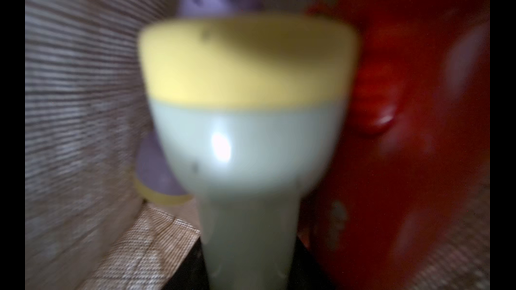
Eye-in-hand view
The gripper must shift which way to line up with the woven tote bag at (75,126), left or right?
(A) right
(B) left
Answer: (B) left
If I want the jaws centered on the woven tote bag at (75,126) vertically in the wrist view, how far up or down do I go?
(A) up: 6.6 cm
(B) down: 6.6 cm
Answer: (A) up: 6.6 cm
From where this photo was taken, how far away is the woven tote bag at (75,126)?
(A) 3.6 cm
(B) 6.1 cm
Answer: (B) 6.1 cm
